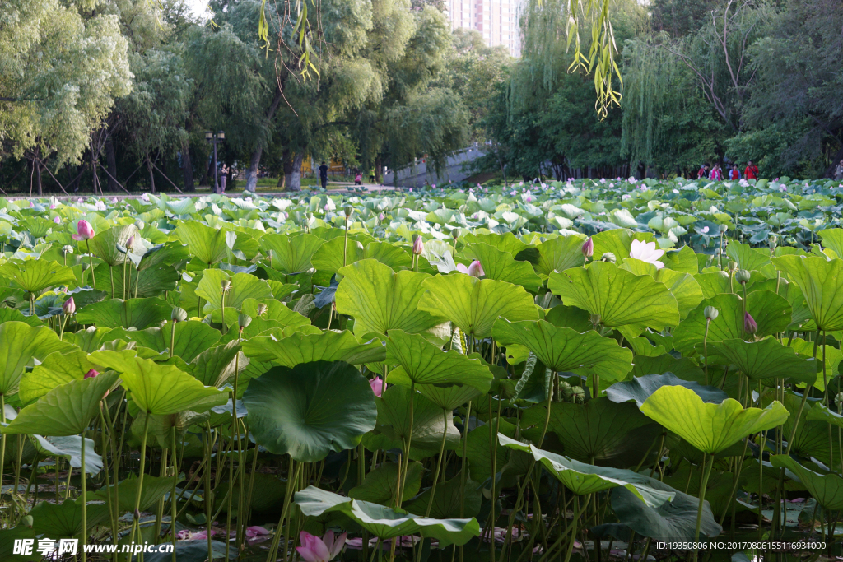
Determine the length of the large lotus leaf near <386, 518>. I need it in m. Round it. 0.5
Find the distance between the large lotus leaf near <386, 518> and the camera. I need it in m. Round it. 2.5
